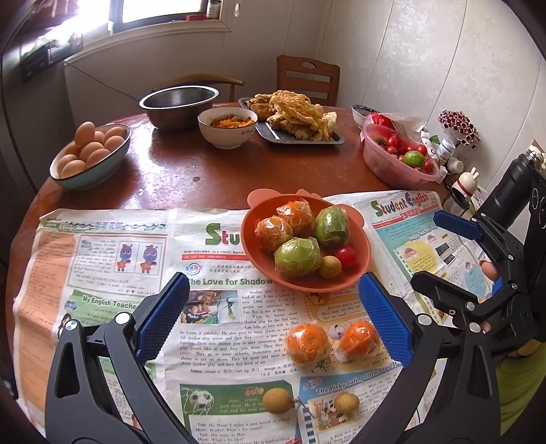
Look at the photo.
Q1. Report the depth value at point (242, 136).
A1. ~34.8 cm

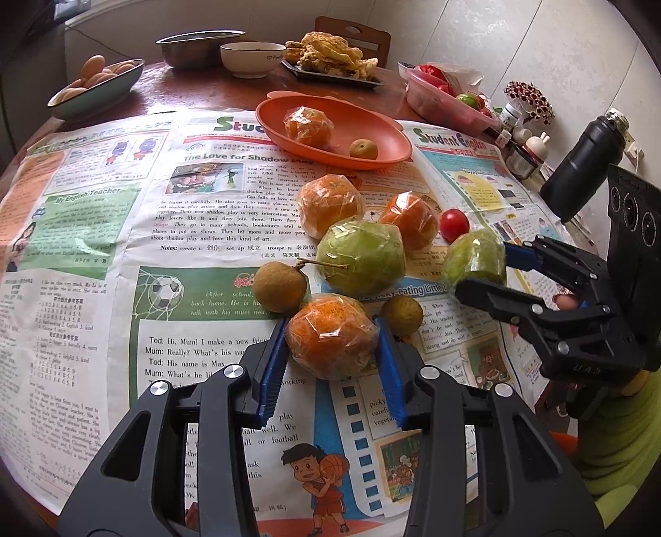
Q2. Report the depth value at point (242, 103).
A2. ~26.3 cm

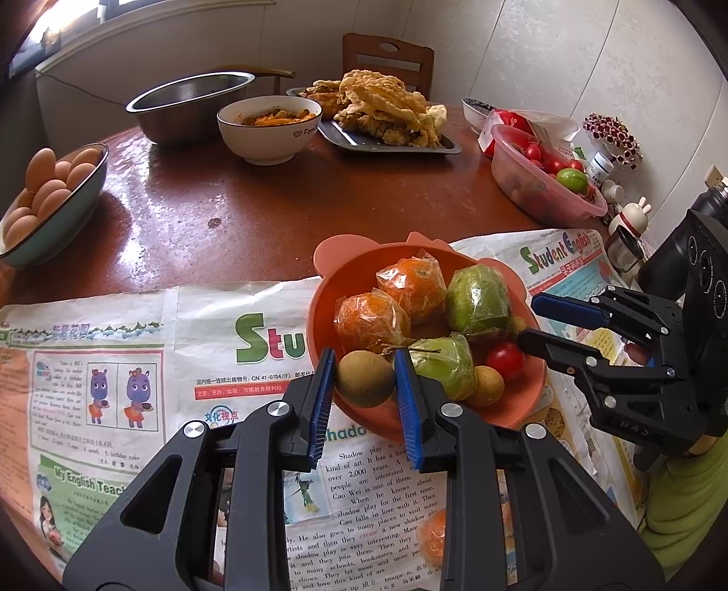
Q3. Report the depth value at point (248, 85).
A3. ~26.6 cm

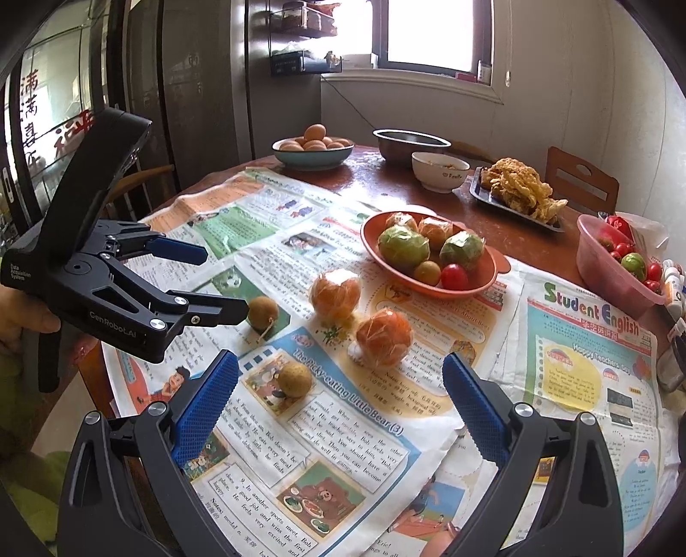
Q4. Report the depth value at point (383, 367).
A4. ~17.2 cm

